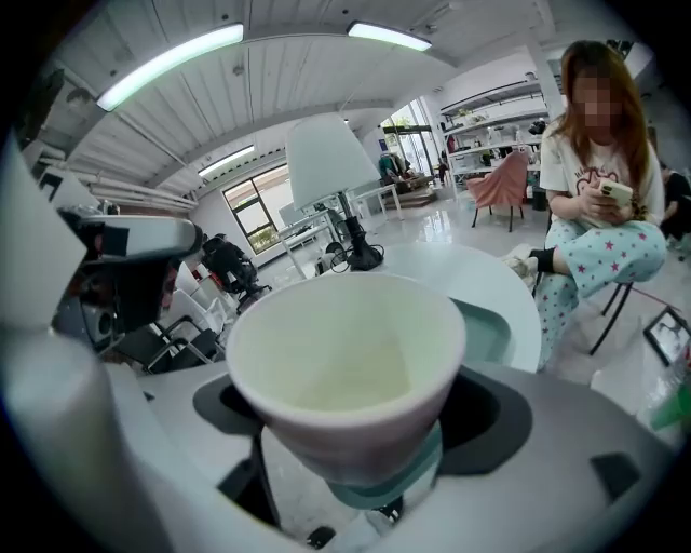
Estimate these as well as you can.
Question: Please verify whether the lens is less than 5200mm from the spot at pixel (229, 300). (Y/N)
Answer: Y

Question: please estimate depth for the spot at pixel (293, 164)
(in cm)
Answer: It's 30.1cm away.

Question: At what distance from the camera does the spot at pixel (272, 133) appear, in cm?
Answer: Maybe 258.7cm.

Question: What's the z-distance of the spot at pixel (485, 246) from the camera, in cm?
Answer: I'd say 134.2cm.

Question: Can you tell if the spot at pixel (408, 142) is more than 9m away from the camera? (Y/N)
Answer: N

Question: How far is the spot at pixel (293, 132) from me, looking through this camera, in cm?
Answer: 25.9cm from the camera.

